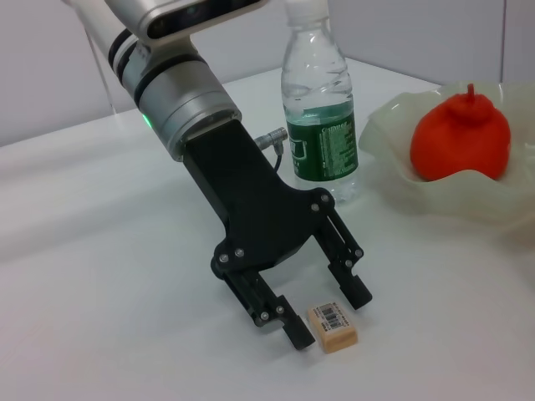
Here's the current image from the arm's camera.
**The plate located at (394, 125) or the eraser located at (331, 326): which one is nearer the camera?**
The eraser.

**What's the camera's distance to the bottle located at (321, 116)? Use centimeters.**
41.2cm.

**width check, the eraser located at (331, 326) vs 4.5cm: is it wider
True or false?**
False.

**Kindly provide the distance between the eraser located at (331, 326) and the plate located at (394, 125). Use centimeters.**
24.9cm.

